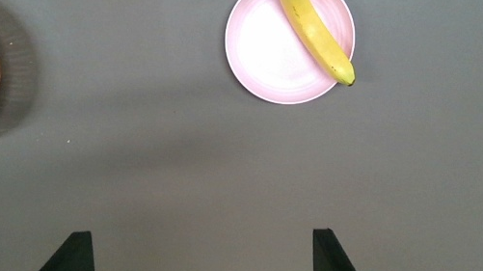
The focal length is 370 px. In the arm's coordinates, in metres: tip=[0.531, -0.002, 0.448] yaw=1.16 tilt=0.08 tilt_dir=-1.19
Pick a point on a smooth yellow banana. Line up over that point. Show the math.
Smooth yellow banana: at (301, 13)
Spot straight below the gripper: (234, 88)
Offset right in the picture ≈ 0.099 m
Offset up in the picture ≈ 0.114 m
Picture right, in the arm's axes = (cos(yaw), sin(yaw)) = (cos(1.16), sin(1.16)) = (0.399, 0.917)
Picture up, in the arm's axes = (-sin(yaw), cos(yaw)) = (-0.917, 0.399)
Move = offset right × picture right + offset up × picture up = 0.099 × (0.399, 0.917) + 0.114 × (-0.917, 0.399) = (-0.065, 0.136) m
Target = tip + move = (0.531, -0.002) + (-0.065, 0.136) = (0.466, 0.134) m
Length of the move = √((-0.065)² + 0.136²) = 0.151 m
Already lined up (within 0.02 m)? 0.151 ≥ 0.02, so no
